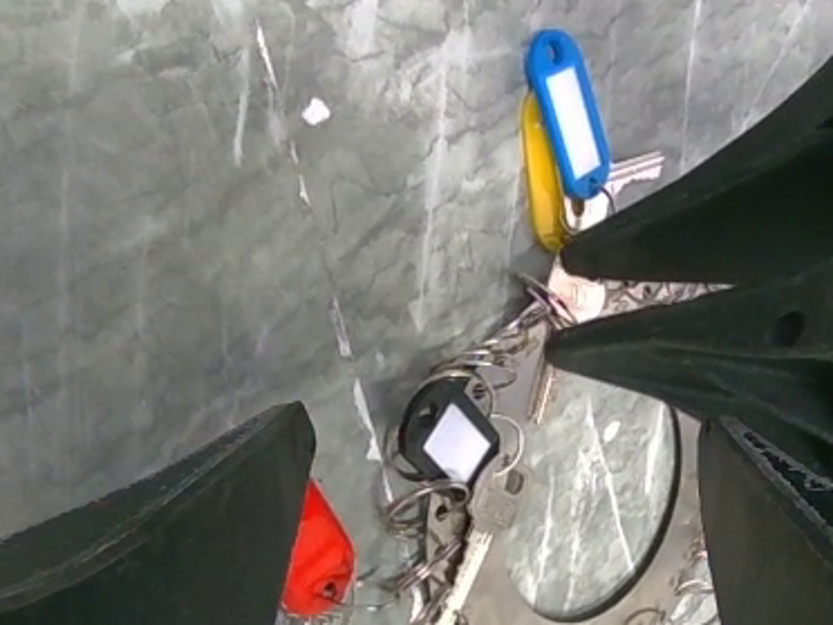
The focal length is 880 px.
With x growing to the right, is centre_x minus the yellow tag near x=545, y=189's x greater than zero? No.
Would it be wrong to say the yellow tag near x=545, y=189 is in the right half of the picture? No.
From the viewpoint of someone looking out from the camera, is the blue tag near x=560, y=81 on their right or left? Right.
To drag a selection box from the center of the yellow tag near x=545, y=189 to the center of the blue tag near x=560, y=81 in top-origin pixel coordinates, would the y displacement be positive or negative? Negative.
